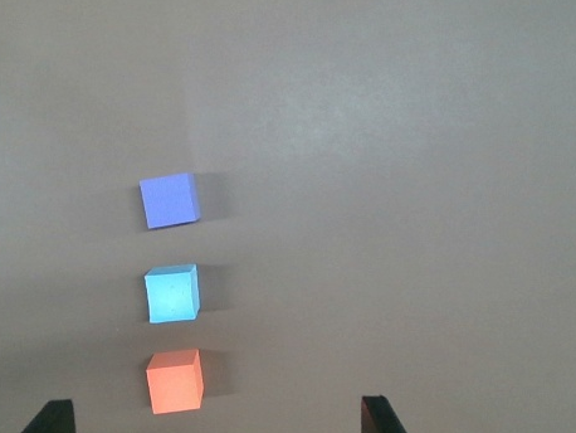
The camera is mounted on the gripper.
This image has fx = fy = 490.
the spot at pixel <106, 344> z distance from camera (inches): 25.9
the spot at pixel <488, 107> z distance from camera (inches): 26.1
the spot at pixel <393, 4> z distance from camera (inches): 25.3
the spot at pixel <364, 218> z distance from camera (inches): 26.2
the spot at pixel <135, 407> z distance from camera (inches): 26.4
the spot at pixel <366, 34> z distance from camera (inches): 25.3
